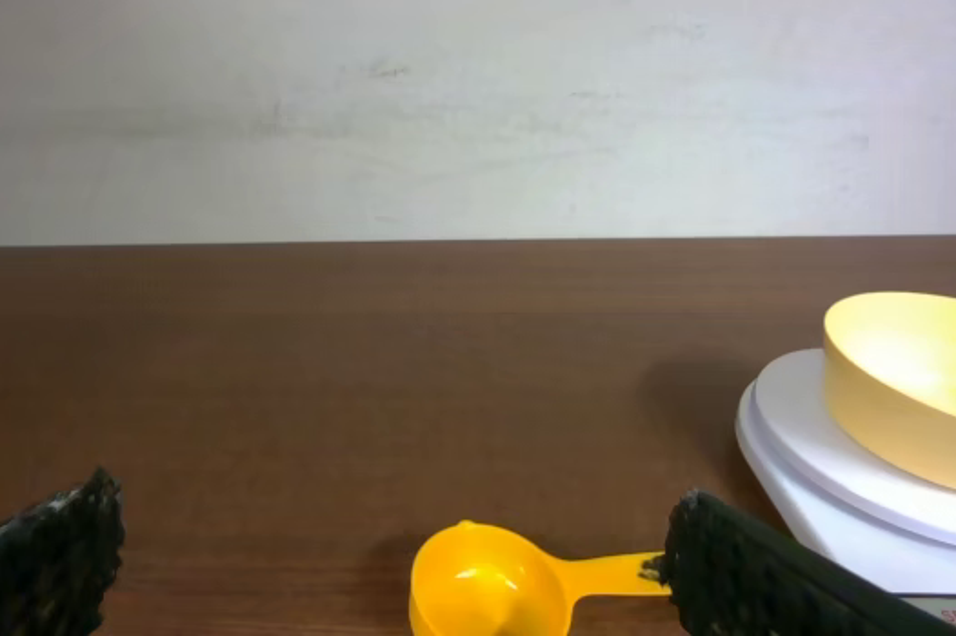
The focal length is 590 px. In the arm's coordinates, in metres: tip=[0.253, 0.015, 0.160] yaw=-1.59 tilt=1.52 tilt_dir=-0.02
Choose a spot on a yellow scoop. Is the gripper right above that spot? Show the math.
Yellow scoop: pixel (495, 589)
Going straight down, the gripper lands: below the image
Offset right in the image ≈ 0.033 m
Offset up in the image ≈ 0.100 m
Image right, in the arm's axes = (cos(yaw), sin(yaw)) = (cos(-1.59), sin(-1.59)) = (-0.019, -1.000)
Image up, in the arm's axes = (-sin(yaw), cos(yaw)) = (1.000, -0.019)
Move = offset right * image right + offset up * image up = 0.033 * (-0.019, -1.000) + 0.100 * (1.000, -0.019) = (0.099, -0.035) m
Target = tip + move = (0.253, 0.015) + (0.099, -0.035) = (0.352, -0.020) m
Length of the move = sqrt(0.099^2 + (-0.035)^2) = 0.105 m
Lined up (within 0.02 m)? 0.105 >= 0.02, so no
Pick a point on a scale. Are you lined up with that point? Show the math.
Scale: pixel (895, 526)
Going straight down, the gripper lands: below the image
Offset right in the image ≈ 0.215 m
Offset up in the image ≈ 0.117 m
Image right, in the arm's axes = (cos(yaw), sin(yaw)) = (cos(-1.59), sin(-1.59)) = (-0.019, -1.000)
Image up, in the arm's axes = (-sin(yaw), cos(yaw)) = (1.000, -0.019)
Move = offset right * image right + offset up * image up = 0.215 * (-0.019, -1.000) + 0.117 * (1.000, -0.019) = (0.113, -0.217) m
Target = tip + move = (0.253, 0.015) + (0.113, -0.217) = (0.366, -0.202) m
Length of the move = sqrt(0.113^2 + (-0.217)^2) = 0.245 m
Lined up (within 0.02 m)? 0.245 >= 0.02, so no
